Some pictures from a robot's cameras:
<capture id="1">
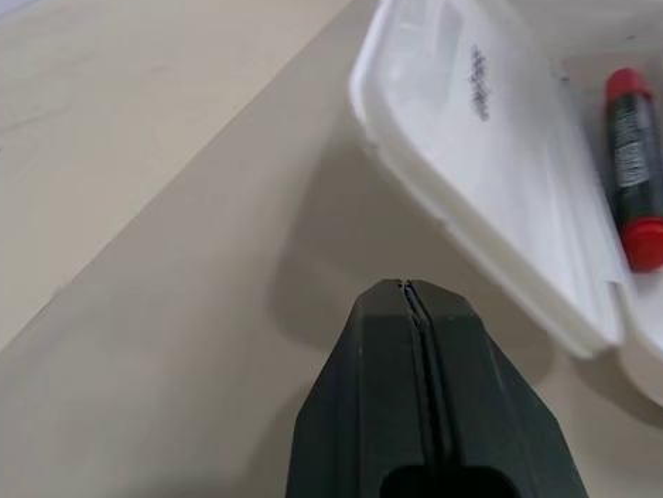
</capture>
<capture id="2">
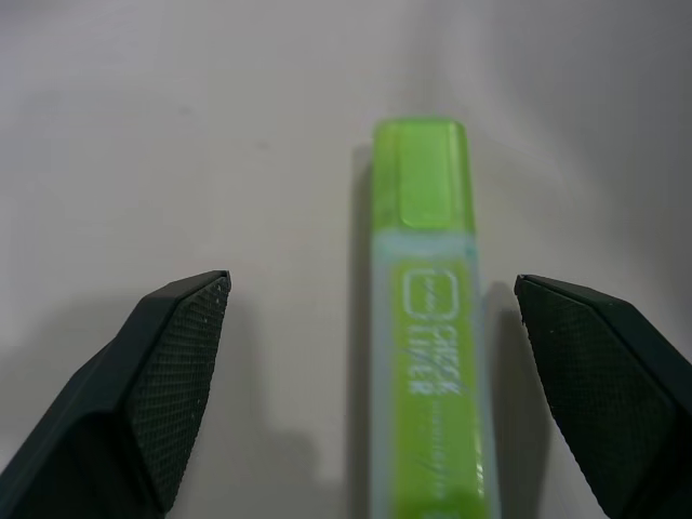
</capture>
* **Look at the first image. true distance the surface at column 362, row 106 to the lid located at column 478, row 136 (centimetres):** 5.6
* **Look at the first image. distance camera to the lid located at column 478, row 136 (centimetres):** 14.0
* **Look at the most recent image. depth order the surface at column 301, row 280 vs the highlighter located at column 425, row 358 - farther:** surface at column 301, row 280
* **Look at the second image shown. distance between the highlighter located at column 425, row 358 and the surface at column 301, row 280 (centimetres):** 4.2
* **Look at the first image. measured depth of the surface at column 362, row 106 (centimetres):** 9.4
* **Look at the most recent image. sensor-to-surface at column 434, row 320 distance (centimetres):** 8.0
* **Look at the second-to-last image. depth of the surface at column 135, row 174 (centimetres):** 26.1
